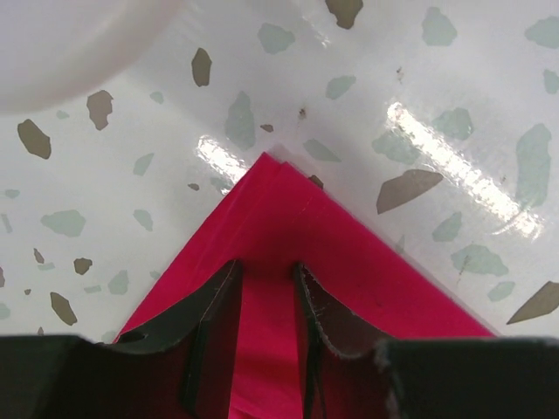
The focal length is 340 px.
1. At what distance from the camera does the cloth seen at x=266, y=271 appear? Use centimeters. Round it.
15 centimeters
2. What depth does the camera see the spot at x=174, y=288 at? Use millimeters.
164 millimeters
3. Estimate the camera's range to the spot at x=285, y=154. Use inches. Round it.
5 inches
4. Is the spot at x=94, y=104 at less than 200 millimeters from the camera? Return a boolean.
true
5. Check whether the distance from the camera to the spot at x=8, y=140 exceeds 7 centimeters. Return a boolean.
true
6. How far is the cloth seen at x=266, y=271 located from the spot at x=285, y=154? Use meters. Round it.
0.05 meters
